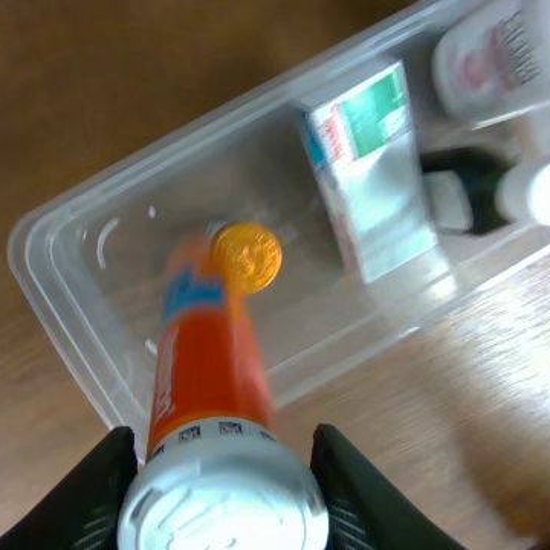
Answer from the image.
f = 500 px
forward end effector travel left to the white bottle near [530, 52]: 0.20 m
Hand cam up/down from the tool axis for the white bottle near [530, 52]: Up
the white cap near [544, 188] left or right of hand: Right
